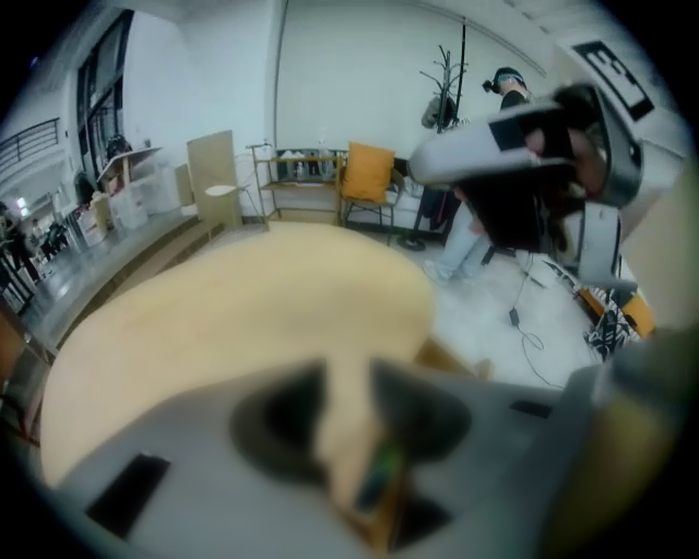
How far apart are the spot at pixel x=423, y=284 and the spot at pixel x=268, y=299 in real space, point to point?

31.6cm.

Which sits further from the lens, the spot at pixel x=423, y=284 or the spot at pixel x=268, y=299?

The spot at pixel x=423, y=284.

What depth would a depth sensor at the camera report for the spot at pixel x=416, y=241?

158.5cm.

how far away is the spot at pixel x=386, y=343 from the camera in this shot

23.1cm.

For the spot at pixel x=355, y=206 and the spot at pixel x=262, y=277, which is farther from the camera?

The spot at pixel x=355, y=206.

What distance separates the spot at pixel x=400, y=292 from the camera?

31.9cm.

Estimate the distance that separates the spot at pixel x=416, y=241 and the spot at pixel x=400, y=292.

145.9cm.

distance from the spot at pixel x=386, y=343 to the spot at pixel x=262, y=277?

26.1cm.

